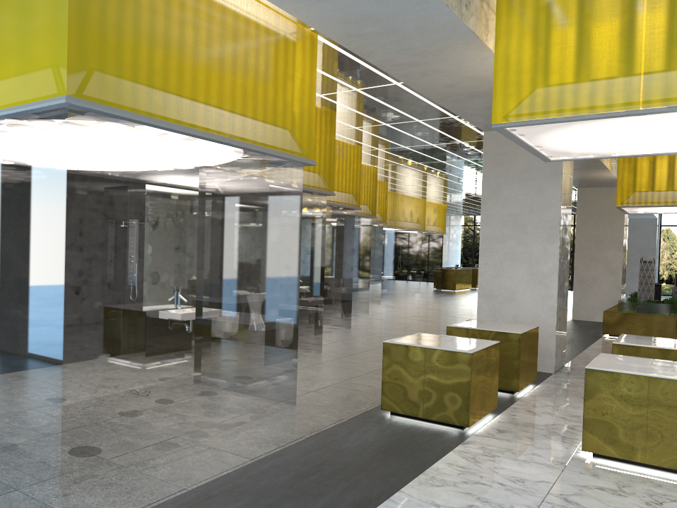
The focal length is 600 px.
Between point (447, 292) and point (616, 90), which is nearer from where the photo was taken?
point (616, 90)

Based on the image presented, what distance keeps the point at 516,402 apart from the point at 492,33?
607cm

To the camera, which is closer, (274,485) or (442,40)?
(274,485)

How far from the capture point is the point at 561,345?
49.4 feet

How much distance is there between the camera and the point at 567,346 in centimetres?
1896

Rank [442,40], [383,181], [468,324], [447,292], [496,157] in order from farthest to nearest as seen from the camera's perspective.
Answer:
[447,292], [383,181], [496,157], [468,324], [442,40]

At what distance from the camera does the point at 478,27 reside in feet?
28.0

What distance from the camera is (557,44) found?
8.00 metres

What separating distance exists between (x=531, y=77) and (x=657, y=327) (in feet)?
50.8

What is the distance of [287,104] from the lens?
9030 millimetres

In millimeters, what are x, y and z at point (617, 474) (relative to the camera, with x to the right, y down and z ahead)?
(3148, 2574, 7915)

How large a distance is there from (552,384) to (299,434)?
672cm

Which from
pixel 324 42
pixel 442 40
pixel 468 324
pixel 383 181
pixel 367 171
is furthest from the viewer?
pixel 383 181

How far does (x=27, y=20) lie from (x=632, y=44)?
21.7ft

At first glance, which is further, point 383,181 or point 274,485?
point 383,181

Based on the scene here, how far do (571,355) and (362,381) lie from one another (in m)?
7.48

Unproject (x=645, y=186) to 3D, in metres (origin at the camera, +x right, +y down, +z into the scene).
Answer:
(9.06, -2.05, 20.99)

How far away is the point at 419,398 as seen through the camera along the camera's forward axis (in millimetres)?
9311

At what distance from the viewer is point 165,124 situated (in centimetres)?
665

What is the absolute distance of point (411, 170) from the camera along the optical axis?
26122 mm

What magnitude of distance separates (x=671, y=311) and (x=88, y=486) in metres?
19.9

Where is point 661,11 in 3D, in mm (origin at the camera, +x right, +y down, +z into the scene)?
(3403, -2629, 7557)

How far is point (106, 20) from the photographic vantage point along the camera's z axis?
587 cm
